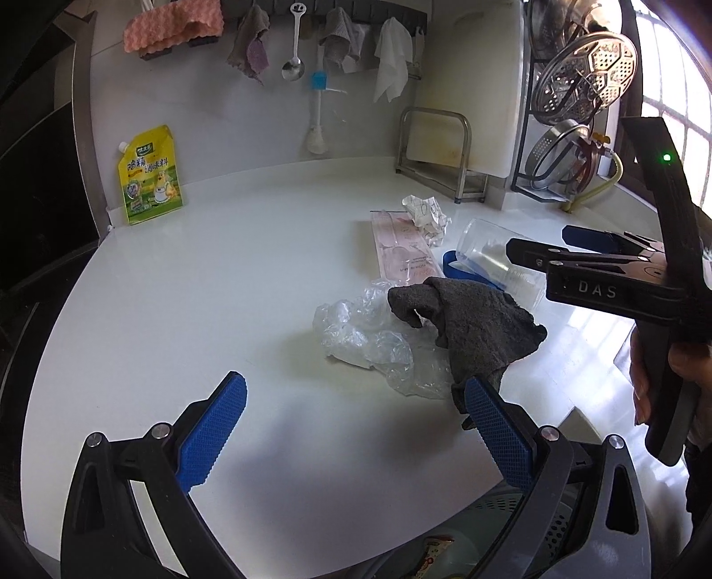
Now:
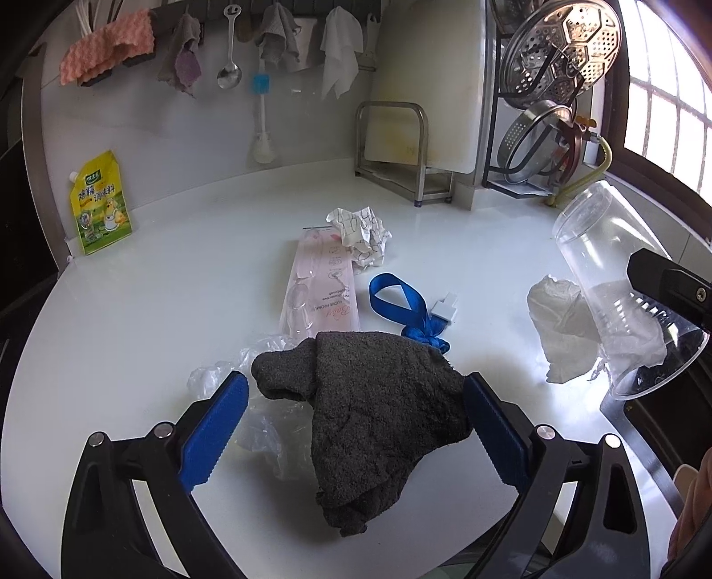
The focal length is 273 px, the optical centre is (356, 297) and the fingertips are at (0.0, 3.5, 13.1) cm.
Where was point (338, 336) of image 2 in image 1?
[445, 279]
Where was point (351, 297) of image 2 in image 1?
[434, 262]
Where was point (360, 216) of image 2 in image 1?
[429, 203]
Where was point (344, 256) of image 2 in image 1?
[415, 234]
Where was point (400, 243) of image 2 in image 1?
[451, 230]
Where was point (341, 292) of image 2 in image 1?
[424, 258]
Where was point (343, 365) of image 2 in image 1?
[457, 294]
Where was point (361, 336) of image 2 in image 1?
[460, 280]
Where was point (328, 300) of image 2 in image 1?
[413, 264]
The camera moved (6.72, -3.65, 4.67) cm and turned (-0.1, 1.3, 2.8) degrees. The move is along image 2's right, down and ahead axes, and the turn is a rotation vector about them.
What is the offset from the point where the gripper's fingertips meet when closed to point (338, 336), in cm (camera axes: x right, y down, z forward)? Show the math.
In image 1: (445, 279)
Lens distortion: small
Corrected for the turn = (445, 279) rotated by (0.1, -1.3, -2.8) degrees = (437, 275)
Shift in x = 437 - 338 = 99 px
Pixels from centre = 437 - 356 = 81 px
Depth = (focal length * move right - pixels from centre * move ahead) / shift = (273 * 6.72 - 81 * 4.67) / 99 = (1834.56 - 378.27) / 99 = 1456.29 / 99 = 14.7 cm
Right of the camera = (x - centre x) * depth / focal length = (338 - 356) * 14.7 / 273 = -1.0 cm
Down from the camera = (y - centre y) * depth / focal length = (336 - 297) * 14.7 / 273 = 2.1 cm
Offset = (right, down, depth) - fingertips = (-1.0, 2.1, 14.7) - (0.0, 3.5, 13.1) = (-1.0, -1.4, 1.6) cm
Between the fingers? no
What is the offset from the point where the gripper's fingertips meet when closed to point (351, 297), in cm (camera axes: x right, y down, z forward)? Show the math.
In image 1: (434, 262)
Lens distortion: small
Corrected for the turn = (434, 262) rotated by (0.1, -1.3, -2.8) degrees = (426, 258)
Shift in x = 426 - 351 = 75 px
Pixels from centre = 426 - 356 = 70 px
Depth = (focal length * move right - pixels from centre * move ahead) / shift = (273 * 6.72 - 70 * 4.67) / 75 = (1834.56 - 326.9) / 75 = 1507.66 / 75 = 20.1 cm
Right of the camera = (x - centre x) * depth / focal length = (351 - 356) * 20.1 / 273 = -0.4 cm
Down from the camera = (y - centre y) * depth / focal length = (297 - 297) * 20.1 / 273 = 0.0 cm
Offset = (right, down, depth) - fingertips = (-0.4, 0.0, 20.1) - (0.0, 3.5, 13.1) = (-0.4, -3.5, 7.0) cm
Between the fingers? no
